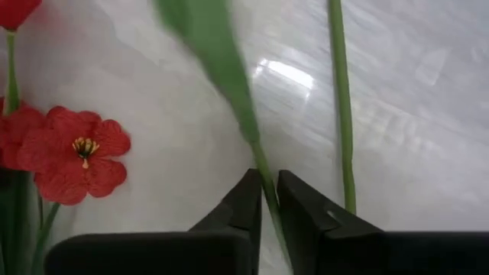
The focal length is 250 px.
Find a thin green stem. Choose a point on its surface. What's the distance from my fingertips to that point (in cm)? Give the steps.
Where the fingertips would meet: pixel (269, 183), depth ~ 11.0 cm
Thin green stem: pixel (12, 101), depth ~ 10.2 cm
Ahead = object depth - fingertip depth = 10.2 - 11.0 = -0.8 cm
Right of the fingertips ~ -10.8 cm
Down from the fingertips ~ -3.5 cm
Distance = sqrt(ahead**2 + right**2 + down**2) = sqrt((-0.8)**2 + (-10.8)**2 + (-3.5)**2) = 11.4 cm
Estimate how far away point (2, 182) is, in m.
0.10
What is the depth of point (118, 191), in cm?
10.9
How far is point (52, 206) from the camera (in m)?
0.11
